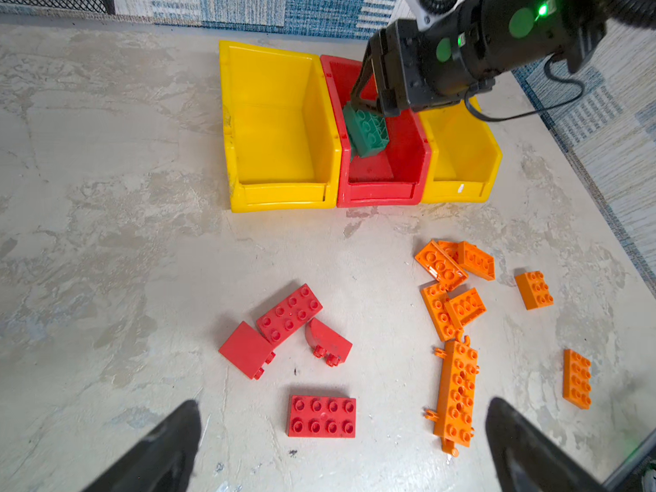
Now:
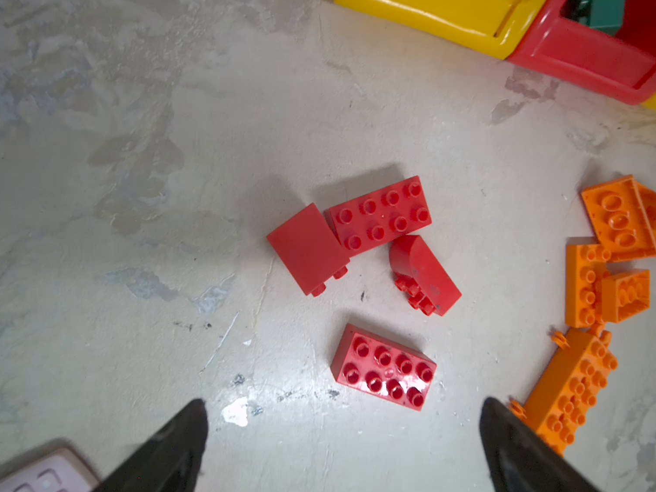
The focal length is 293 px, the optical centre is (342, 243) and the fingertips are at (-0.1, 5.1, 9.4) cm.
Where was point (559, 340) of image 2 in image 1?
[439, 353]
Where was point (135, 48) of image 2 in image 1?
[119, 270]
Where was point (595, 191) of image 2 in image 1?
[421, 254]
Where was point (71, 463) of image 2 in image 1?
out of view
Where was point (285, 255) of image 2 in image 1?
[232, 358]
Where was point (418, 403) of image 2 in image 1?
[351, 431]
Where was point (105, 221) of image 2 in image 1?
[108, 382]
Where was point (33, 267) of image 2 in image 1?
[57, 434]
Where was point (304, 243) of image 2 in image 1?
[242, 346]
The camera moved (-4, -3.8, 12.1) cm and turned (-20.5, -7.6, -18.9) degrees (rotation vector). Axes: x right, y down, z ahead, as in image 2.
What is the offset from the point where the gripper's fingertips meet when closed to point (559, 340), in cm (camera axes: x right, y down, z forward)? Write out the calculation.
Same point in image 1: (439, 353)
Lens distortion: small
Without the rotation = (439, 353) rotated by (20.5, 7.6, 18.9) degrees = (450, 278)
Parallax in x = 450 - 559 = -109 px
Pixels from centre = 450 - 342 = 108 px
Depth = (focal length * move right - pixels from centre * move ahead) / parallax = (293 * (-4) - 108 * 12.1) / (-109) = (-1172 - 1306.8) / (-109) = -2478.8 / (-109) = 22.7 cm
Right of the camera: about 16.9 cm
Down from the camera: about 7.0 cm
Offset = (right, down, depth) - fingertips = (16.9, 7.0, 22.7) - (-0.1, 5.1, 9.4) = (17.0, 1.9, 13.3) cm
Between the fingers? no
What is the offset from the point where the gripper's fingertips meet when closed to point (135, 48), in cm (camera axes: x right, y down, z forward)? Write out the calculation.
Same point in image 1: (119, 270)
Lens distortion: small, but non-square pixels can throw off triangulation
Depth: about 16.8 cm
Right of the camera: about -11.9 cm
Down from the camera: about -10.5 cm
Offset = (right, down, depth) - fingertips = (-11.9, -10.5, 16.8) - (-0.1, 5.1, 9.4) = (-11.8, -15.6, 7.4) cm
Between the fingers? no
